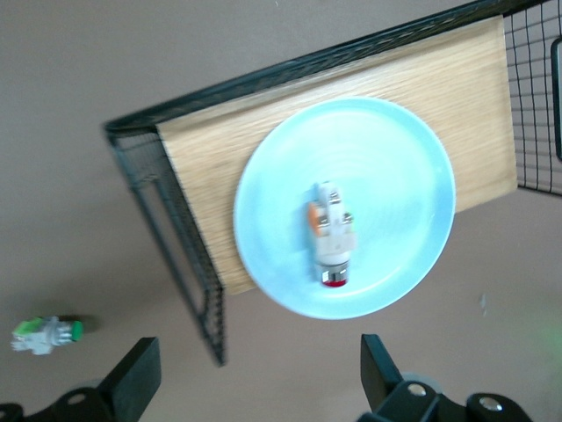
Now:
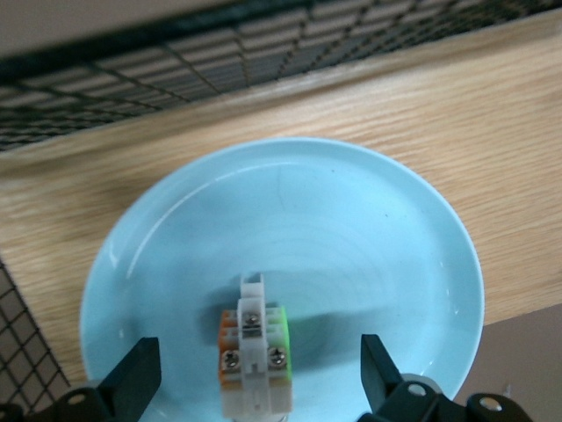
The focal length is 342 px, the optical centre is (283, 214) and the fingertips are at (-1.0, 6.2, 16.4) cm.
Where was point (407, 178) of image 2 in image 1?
[408, 118]
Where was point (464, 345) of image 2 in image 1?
[445, 218]
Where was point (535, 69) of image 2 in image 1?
[472, 54]
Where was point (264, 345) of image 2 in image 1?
[341, 208]
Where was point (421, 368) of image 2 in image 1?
[422, 238]
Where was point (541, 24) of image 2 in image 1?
[473, 29]
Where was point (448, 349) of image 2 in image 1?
[436, 223]
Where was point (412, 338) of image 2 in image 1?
[415, 220]
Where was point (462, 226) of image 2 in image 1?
[441, 145]
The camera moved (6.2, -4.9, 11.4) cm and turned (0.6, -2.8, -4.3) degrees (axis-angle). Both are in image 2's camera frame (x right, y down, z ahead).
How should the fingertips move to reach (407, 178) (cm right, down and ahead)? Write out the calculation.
Match in image 1: (408, 118)
Lens distortion: small
Without the rotation = (408, 118) rotated by (-0.6, 2.8, 4.3) degrees = (434, 130)
Shift in y = 130 - 178 = -48 px
Pixels from centre = 130 - 214 = -84 px
Depth = (focal length · move down - pixels from centre · move ahead) / shift = (342 · (-4.9) - (-84) · 11.4) / (-48) = (-1675.8 - (-957.6)) / (-48) = -718.2 / (-48) = 15.0 cm
Right of the camera = (x - centre x) · depth / focal length = (407 - 283) · 15.0 / 342 = 5.4 cm
Down from the camera = (y - centre y) · depth / focal length = (178 - 214) · 15.0 / 342 = -1.6 cm
From the fingertips = (right, down, depth) - fingertips = (5.4, -1.6, 15.0) - (-1.0, 6.2, 16.4) = (6.4, -7.8, -1.4) cm
Between the fingers? no
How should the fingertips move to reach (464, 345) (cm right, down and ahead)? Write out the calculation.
Match in image 1: (445, 218)
Lens distortion: small
Without the rotation = (445, 218) rotated by (-0.6, 2.8, 4.3) degrees = (465, 235)
Shift in y = 235 - 345 = -110 px
Pixels from centre = 235 - 214 = 21 px
Depth = (focal length · move down - pixels from centre · move ahead) / shift = (342 · (-4.9) - 21 · 11.4) / (-110) = (-1675.8 - 239.4) / (-110) = -1915.2 / (-110) = 17.4 cm
Right of the camera = (x - centre x) · depth / focal length = (464 - 283) · 17.4 / 342 = 9.2 cm
Down from the camera = (y - centre y) · depth / focal length = (345 - 214) · 17.4 / 342 = 6.7 cm
From the fingertips = (right, down, depth) - fingertips = (9.2, 6.7, 17.4) - (-1.0, 6.2, 16.4) = (10.2, 0.5, 1.0) cm
Between the fingers? no
